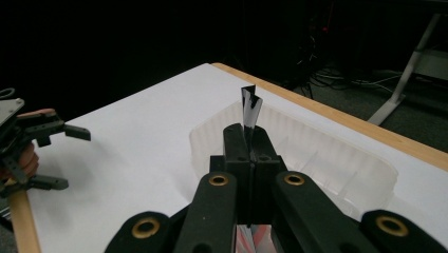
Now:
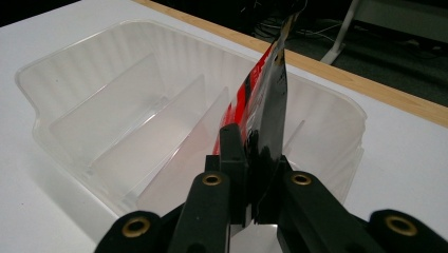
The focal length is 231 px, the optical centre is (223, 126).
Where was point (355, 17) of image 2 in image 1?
[415, 71]
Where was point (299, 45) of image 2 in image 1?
[354, 95]
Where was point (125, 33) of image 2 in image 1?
[238, 107]
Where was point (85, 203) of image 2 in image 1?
hidden
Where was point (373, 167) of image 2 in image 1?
[415, 212]
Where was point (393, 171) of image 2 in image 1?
[433, 217]
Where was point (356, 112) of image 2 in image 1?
[391, 170]
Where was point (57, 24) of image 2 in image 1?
[176, 89]
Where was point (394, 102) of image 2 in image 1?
[441, 163]
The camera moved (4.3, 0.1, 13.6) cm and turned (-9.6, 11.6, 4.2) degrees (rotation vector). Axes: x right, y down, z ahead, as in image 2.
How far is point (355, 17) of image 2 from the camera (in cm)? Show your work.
Match in image 1: (415, 71)
Lens distortion: small
Corrected for the turn = (415, 71) rotated by (9.6, -11.6, -4.2) degrees = (349, 27)
Shift in y = 27 - 17 = 10 px
Pixels from centre = 27 - 126 = -99 px
Depth = (focal length * move down - pixels from centre * move ahead) / shift = (231 * 0.1 - (-99) * 13.6) / 10 = (23.1 - (-1346.4)) / 10 = 1369.5 / 10 = 136.9 cm
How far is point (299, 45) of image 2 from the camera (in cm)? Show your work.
Match in image 1: (354, 95)
Lens distortion: small
Corrected for the turn = (354, 95) rotated by (9.6, -11.6, -4.2) degrees = (298, 51)
Shift in y = 51 - 45 = 6 px, too small to triangulate
Depth by eye ~ 163.5 cm
